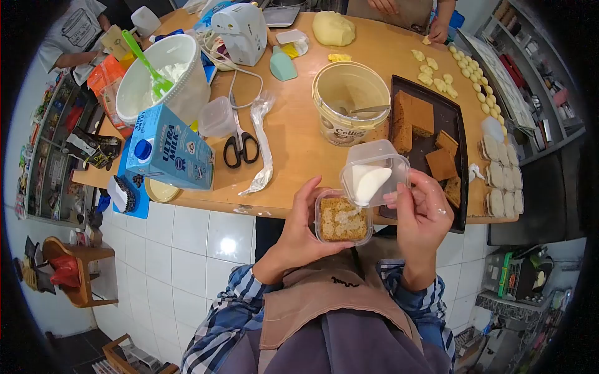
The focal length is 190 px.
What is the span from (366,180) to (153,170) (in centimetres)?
28.6

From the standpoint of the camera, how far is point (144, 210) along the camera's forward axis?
14.00 inches

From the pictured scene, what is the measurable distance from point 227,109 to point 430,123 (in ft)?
1.43

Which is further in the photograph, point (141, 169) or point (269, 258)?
point (269, 258)

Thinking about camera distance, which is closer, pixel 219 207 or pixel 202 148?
pixel 202 148

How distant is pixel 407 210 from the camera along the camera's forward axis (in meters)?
0.19

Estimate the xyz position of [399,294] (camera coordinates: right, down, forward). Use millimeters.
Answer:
(165, 175, 248)

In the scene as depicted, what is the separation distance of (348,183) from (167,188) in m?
0.39

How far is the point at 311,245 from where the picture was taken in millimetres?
246

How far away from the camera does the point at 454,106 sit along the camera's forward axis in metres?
0.39

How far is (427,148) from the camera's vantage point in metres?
0.37

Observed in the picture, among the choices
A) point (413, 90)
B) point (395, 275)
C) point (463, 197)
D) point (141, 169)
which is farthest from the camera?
point (413, 90)

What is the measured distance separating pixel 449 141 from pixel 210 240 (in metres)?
1.21

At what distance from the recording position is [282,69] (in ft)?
1.37

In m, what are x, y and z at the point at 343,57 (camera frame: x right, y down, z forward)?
(0.118, -0.358, 0.423)

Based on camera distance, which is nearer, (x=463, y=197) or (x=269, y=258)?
(x=269, y=258)

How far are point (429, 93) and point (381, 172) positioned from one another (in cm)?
38.6

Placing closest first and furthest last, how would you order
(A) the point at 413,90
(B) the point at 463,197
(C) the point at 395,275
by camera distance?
(C) the point at 395,275 → (B) the point at 463,197 → (A) the point at 413,90

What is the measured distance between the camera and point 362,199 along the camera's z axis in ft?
0.76

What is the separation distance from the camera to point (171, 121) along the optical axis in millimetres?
225

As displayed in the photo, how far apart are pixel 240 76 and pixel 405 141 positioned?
427 mm

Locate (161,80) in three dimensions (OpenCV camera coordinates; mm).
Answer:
(-294, -228, 278)

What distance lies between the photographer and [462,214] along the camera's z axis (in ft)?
1.03
